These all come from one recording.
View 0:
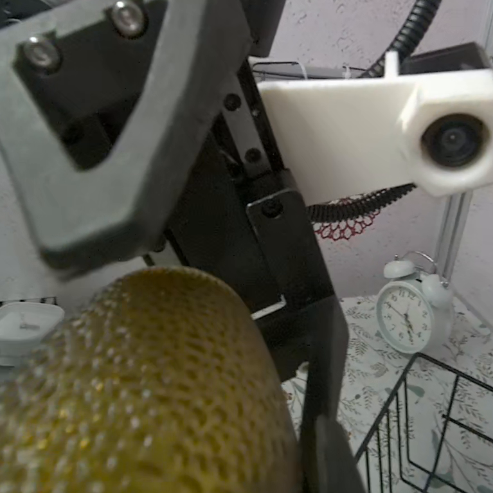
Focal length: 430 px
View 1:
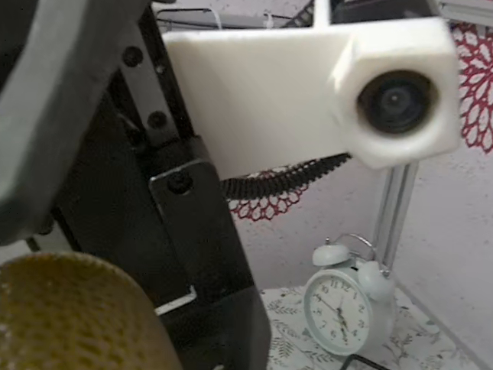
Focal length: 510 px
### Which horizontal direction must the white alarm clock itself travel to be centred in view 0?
Left.

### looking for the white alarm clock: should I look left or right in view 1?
Right.

